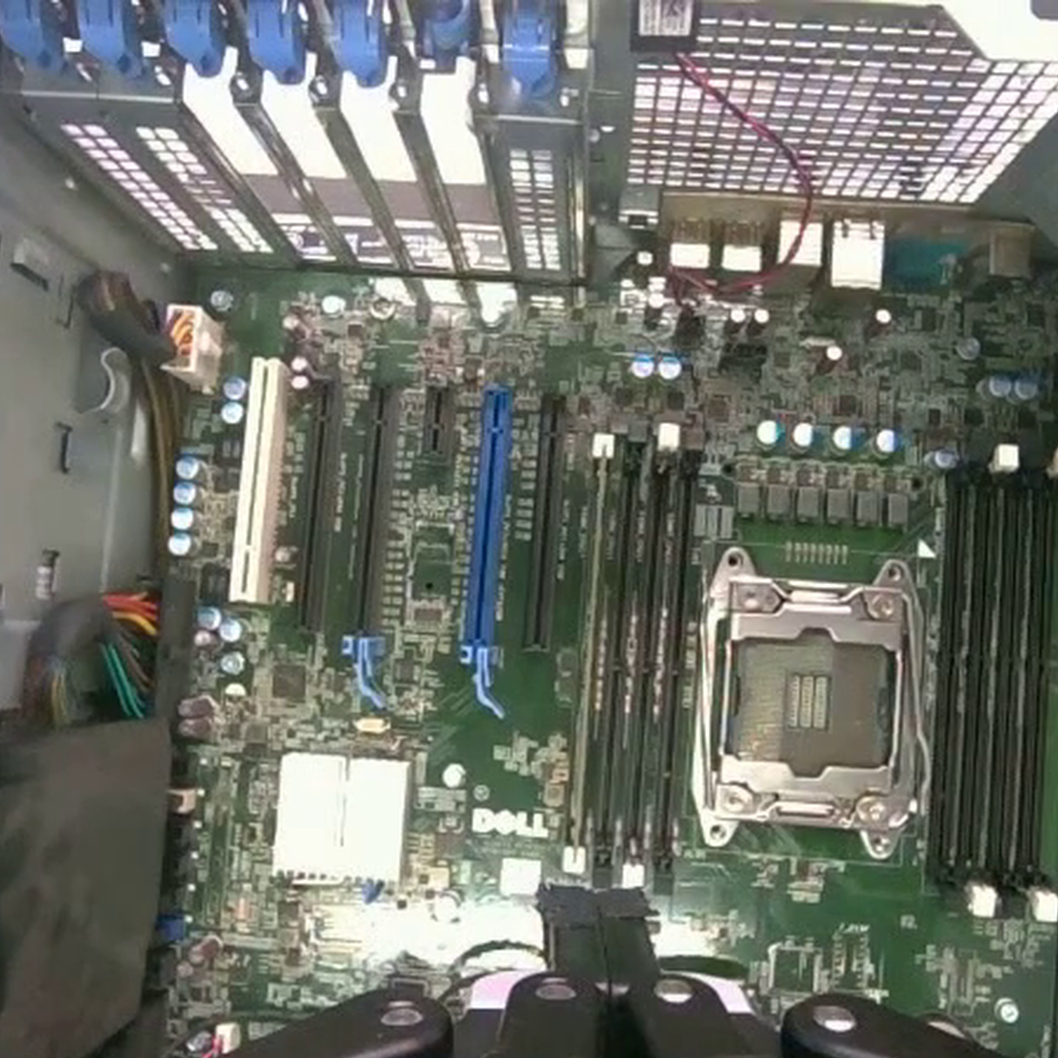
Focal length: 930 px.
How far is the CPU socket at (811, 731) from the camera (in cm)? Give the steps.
Real span ≈ 8.2 cm
Edge pixels: (805, 823), (822, 584)
Span in pixels = √((822 - 805)² + (823 - 584)²) = 240 px
Distance from the camera = focal length · real span / span in pixels = 930 · 8.2 / 240 = 31.8 cm
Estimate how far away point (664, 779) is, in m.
0.318
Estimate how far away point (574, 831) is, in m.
0.316
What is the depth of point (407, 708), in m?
0.327
